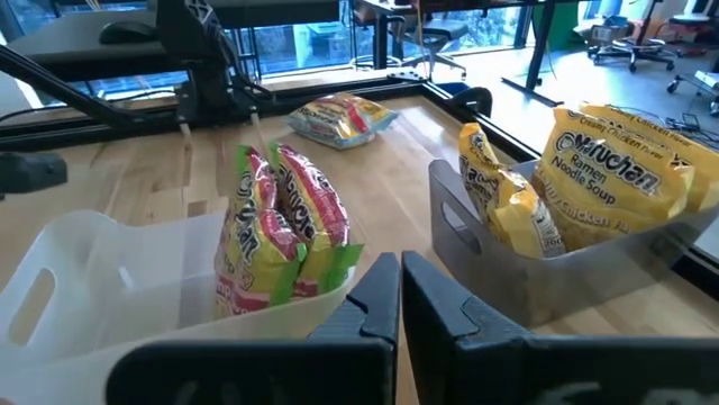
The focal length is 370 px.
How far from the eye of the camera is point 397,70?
0.76m

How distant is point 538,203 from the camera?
0.781 ft

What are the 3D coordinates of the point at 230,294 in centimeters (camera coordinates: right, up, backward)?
(-7.9, -5.3, -21.0)

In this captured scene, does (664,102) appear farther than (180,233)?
Yes

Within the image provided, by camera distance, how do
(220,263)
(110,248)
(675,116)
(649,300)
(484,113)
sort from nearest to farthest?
1. (220,263)
2. (649,300)
3. (110,248)
4. (484,113)
5. (675,116)

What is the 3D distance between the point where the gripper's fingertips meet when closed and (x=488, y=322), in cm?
4.7

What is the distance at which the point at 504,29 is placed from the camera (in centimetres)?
373.6

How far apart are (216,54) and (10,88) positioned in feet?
8.31

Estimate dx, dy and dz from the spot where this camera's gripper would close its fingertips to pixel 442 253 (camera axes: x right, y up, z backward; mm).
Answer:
(57, -28, -219)

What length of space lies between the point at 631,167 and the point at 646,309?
0.12m

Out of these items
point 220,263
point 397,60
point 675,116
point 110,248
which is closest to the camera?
point 220,263

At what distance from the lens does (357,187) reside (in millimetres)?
435

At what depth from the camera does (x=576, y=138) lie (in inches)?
12.14

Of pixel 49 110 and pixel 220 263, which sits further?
pixel 49 110

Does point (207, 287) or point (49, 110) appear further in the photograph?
point (49, 110)

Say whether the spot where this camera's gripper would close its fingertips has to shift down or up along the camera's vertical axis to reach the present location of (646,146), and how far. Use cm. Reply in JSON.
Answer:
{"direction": "up", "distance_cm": 5.9}

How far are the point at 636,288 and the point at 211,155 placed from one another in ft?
1.65

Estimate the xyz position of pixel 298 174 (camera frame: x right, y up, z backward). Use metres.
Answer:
(-0.047, 0.019, -0.248)

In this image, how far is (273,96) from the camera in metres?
0.64

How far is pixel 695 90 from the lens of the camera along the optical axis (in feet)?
9.90

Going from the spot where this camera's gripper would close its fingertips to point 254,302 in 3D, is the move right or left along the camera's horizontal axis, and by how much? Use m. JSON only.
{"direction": "left", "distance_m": 0.072}

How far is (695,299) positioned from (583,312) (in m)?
0.10

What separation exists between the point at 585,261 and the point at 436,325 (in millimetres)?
217

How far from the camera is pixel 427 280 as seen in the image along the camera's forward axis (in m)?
0.08

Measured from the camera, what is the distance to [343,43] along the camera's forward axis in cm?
351.8

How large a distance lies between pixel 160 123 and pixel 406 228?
43.7cm

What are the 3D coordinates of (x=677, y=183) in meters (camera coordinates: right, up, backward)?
(0.205, 0.012, -0.238)
